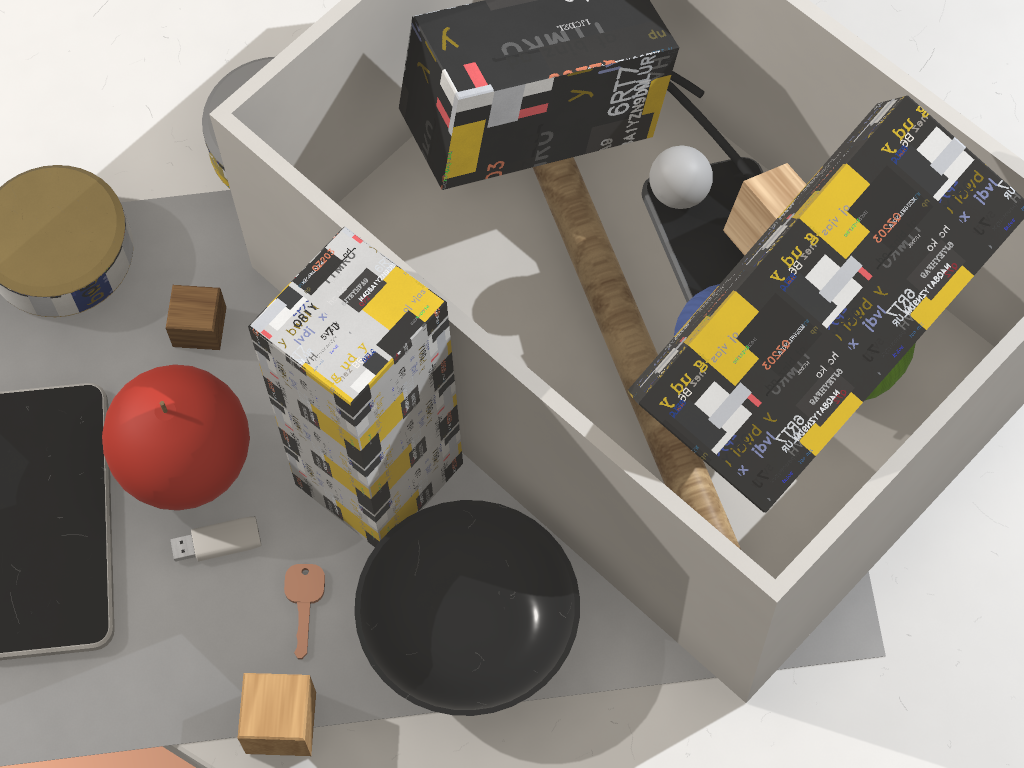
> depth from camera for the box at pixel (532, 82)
Close to 1.116m.
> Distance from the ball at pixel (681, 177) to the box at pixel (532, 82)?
Roughly 0.094m.
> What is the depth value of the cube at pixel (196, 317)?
Roughly 1.197m.
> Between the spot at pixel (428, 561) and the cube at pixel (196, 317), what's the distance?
~0.192m
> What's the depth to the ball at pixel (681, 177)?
Roughly 1.128m from the viewpoint.
